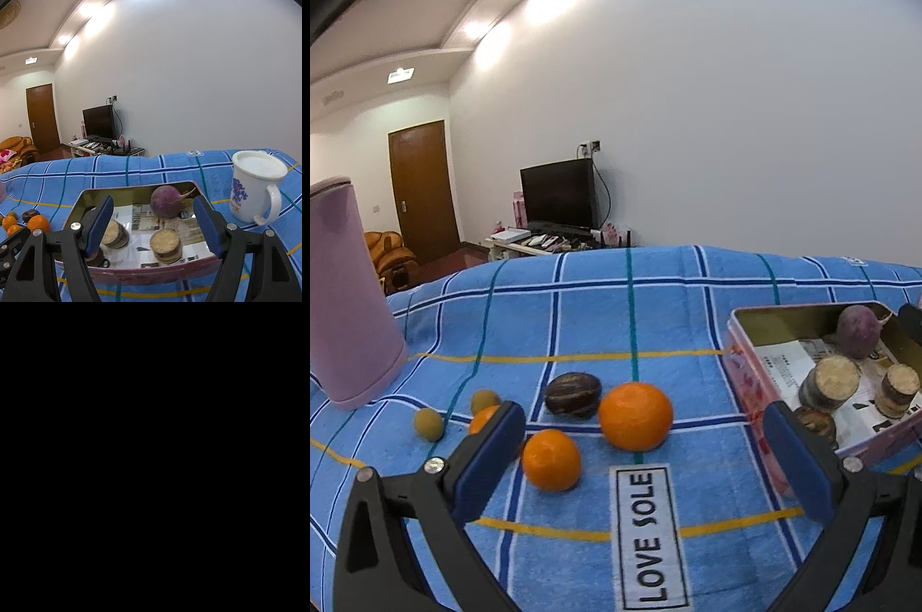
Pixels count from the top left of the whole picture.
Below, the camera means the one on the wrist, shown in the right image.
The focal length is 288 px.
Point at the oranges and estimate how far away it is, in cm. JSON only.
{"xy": [635, 415], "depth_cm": 16.4}
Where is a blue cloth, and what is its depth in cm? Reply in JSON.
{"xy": [581, 320], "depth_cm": 27.7}
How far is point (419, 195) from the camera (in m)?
2.806
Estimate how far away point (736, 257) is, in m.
0.306
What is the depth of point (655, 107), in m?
1.175
